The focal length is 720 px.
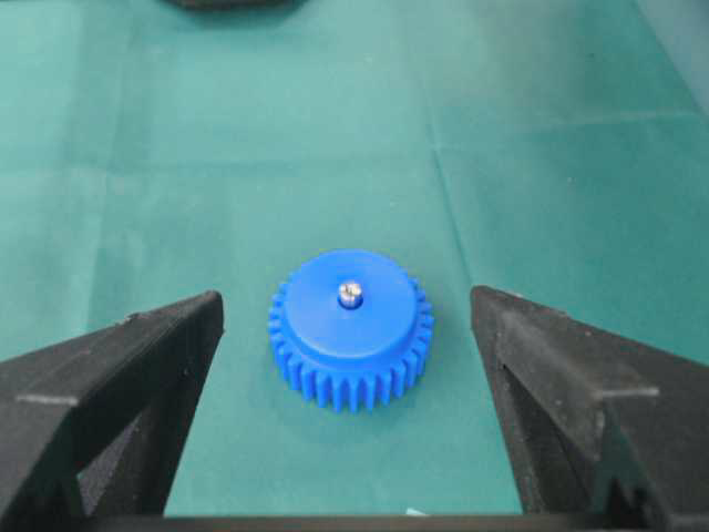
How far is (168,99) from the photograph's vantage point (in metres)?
0.570

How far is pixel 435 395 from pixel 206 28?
41.1cm

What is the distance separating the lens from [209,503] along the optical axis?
0.355 m

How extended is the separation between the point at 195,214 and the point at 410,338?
19.2cm

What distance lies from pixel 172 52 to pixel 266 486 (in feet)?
1.322

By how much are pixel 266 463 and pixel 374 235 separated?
0.175 meters

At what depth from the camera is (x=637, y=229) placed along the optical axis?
479 millimetres

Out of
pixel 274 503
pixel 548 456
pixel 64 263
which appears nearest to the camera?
pixel 548 456

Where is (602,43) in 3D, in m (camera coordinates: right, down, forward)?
(0.218, -0.201, 0.621)

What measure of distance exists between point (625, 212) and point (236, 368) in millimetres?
282

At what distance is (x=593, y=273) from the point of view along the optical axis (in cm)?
45.3

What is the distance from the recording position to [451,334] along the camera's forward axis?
0.420 meters

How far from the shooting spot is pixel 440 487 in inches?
14.10

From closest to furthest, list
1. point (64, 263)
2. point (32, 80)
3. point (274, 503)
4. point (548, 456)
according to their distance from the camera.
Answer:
point (548, 456) → point (274, 503) → point (64, 263) → point (32, 80)

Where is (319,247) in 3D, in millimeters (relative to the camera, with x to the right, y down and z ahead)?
(-20, -19, 468)

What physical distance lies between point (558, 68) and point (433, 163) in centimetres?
16.5

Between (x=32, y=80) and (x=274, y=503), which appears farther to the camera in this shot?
(x=32, y=80)

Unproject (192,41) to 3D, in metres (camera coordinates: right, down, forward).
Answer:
(-0.136, -0.203, 0.621)

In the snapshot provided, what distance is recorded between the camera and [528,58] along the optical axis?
0.608 metres

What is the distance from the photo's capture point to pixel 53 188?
506mm

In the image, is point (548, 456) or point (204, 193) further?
point (204, 193)

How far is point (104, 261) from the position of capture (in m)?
0.461

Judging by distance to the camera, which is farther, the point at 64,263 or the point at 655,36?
the point at 655,36
